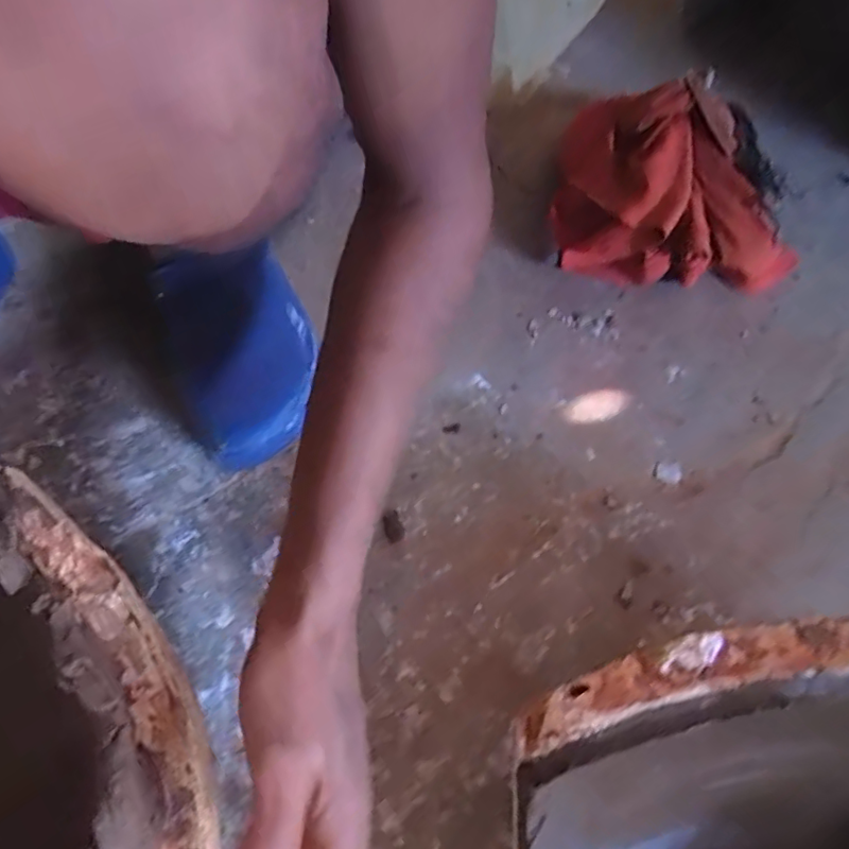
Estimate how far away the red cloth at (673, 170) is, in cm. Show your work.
Opposite edges: (556, 187), (777, 187)
Actual size ≈ 19.3 cm
Size in the image = 777 - 556 = 221 px
Focal length ≈ 610 px
Distance from the camera = focal length · actual size / size in the image = 610 · 19.3 / 221 = 53.3 cm
